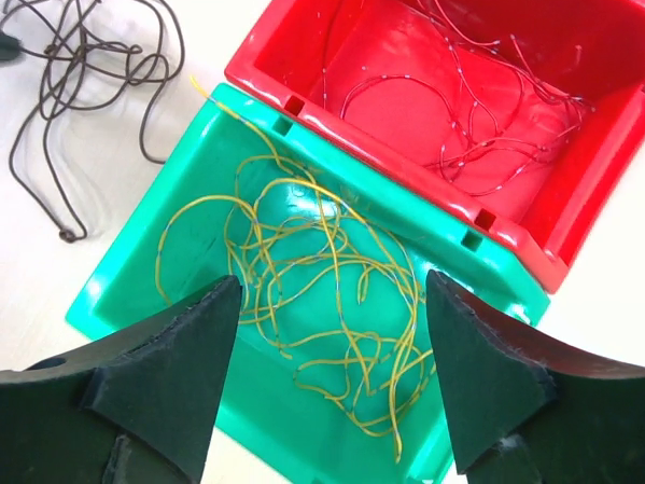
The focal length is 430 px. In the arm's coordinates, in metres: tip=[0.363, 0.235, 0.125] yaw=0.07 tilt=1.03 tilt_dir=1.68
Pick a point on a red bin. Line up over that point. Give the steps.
Red bin: at (376, 156)
Spot straight below the gripper: (348, 287)
Offset right in the picture ~ 0.017 m
Offset up in the picture ~ 0.052 m
Picture right, in the arm's axes = (cos(yaw), sin(yaw)) = (cos(0.07), sin(0.07)) = (0.998, 0.070)
Picture up, in the arm's axes = (-sin(yaw), cos(yaw)) = (-0.070, 0.998)
Move = offset right * picture right + offset up * picture up = 0.017 * (0.998, 0.070) + 0.052 * (-0.070, 0.998) = (0.013, 0.053) m
Target = tip + move = (0.363, 0.235) + (0.013, 0.053) = (0.376, 0.288) m
Distance to move = sqrt(0.013**2 + 0.053**2) = 0.055 m
Lined up already (within 0.02 m)? 0.055 >= 0.02, so no
